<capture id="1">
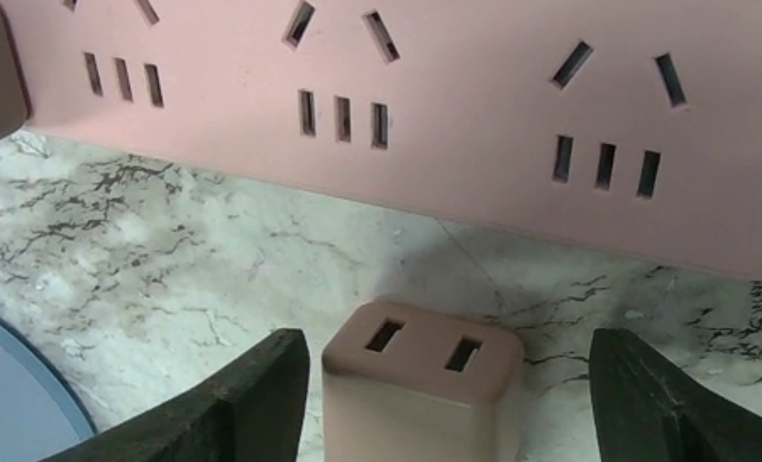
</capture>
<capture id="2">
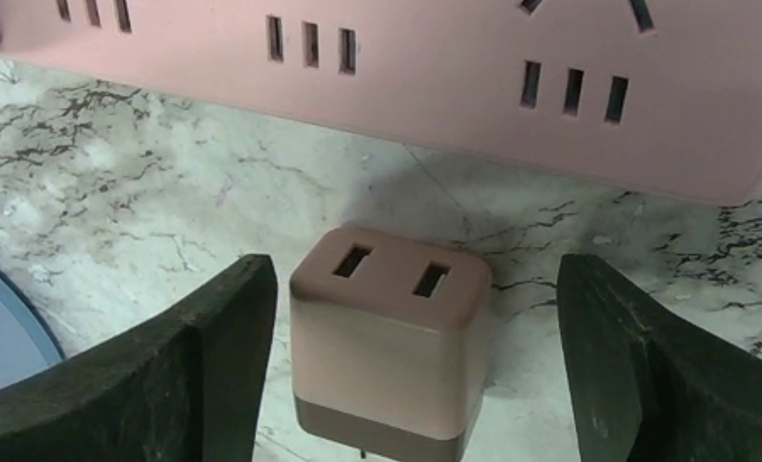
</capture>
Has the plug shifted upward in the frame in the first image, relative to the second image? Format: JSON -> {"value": "no"}
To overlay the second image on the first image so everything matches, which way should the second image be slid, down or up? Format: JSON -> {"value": "down"}
